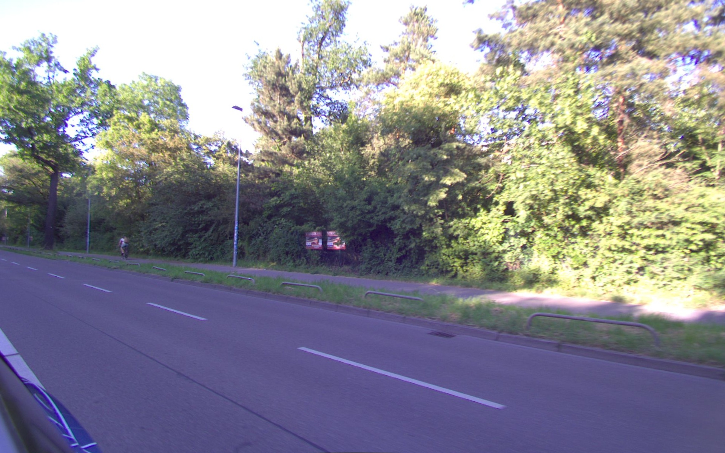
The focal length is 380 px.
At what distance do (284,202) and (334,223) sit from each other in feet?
10.7

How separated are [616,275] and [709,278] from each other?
1.89 metres

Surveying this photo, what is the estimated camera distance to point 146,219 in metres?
31.1

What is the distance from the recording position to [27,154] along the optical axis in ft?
120

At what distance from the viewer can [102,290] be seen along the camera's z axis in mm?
11867

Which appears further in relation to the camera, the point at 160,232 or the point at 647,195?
the point at 160,232

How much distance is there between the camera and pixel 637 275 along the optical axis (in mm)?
9913

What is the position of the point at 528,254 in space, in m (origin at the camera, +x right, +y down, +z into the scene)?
(5.78, 0.96, 12.66)

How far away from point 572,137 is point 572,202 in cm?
256

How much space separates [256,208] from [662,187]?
17.6 m

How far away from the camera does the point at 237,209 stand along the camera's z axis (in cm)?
2088

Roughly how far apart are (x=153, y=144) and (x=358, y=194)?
2259 cm

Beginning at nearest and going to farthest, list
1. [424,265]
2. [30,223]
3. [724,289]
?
1. [724,289]
2. [424,265]
3. [30,223]

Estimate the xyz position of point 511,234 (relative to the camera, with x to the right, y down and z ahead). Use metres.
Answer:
(5.51, 0.32, 13.41)

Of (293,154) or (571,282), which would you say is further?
(293,154)

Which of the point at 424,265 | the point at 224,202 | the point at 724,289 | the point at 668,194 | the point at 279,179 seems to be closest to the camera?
the point at 724,289

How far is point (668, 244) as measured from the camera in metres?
9.54

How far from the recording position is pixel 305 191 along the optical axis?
2055 cm

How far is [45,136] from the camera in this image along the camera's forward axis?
35034mm

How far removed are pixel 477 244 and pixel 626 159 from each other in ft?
16.4

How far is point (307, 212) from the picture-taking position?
21.6 metres

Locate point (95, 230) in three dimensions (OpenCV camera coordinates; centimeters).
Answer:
(-3276, 60, 4720)

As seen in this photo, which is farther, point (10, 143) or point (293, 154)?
point (10, 143)
